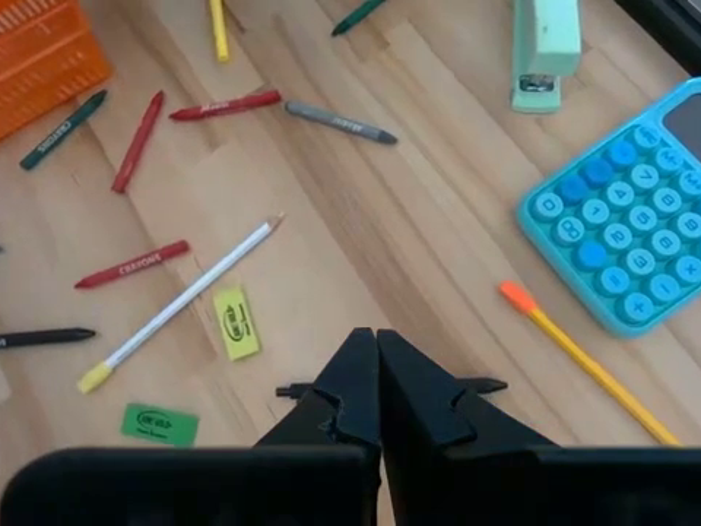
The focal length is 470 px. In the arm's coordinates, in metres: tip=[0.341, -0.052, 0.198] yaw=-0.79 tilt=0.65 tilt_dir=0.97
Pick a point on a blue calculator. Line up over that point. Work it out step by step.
Blue calculator: pixel (679, 196)
Going straight down, the gripper lands at: (392, 382)
Error right in the image ≈ 0.178 m
Error up in the image ≈ 0.109 m
Image right, in the arm's axes = (cos(yaw), sin(yaw)) = (cos(-0.79), sin(-0.79)) = (0.704, -0.710)
Image up, in the arm's axes = (-sin(yaw), cos(yaw)) = (0.710, 0.704)
Move = error right × image right + error up × image up = 0.178 × (0.704, -0.710) + 0.109 × (0.710, 0.704) = (0.203, -0.050) m
Goal = tip + move = (0.341, -0.052) + (0.203, -0.050) = (0.544, -0.102) m
Length of the move = √(0.203² + (-0.050)²) = 0.209 m
Lined up to begin with (within 0.02 m)? 0.209 ≥ 0.02, so no
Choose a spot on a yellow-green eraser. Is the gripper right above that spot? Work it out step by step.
Yellow-green eraser: pixel (238, 330)
Going straight down, the gripper lands at: (392, 382)
Error right in the image ≈ -0.102 m
Error up in the image ≈ 0.033 m
Image right, in the arm's axes = (cos(yaw), sin(yaw)) = (cos(-0.79), sin(-0.79)) = (0.704, -0.710)
Image up, in the arm's axes = (-sin(yaw), cos(yaw)) = (0.710, 0.704)
Move = error right × image right + error up × image up = -0.102 × (0.704, -0.710) + 0.033 × (0.710, 0.704) = (-0.048, 0.096) m
Goal = tip + move = (0.341, -0.052) + (-0.048, 0.096) = (0.293, 0.044) m
Length of the move = √((-0.048)² + 0.096²) = 0.107 m
Lined up (within 0.02 m)? 0.107 ≥ 0.02, so no
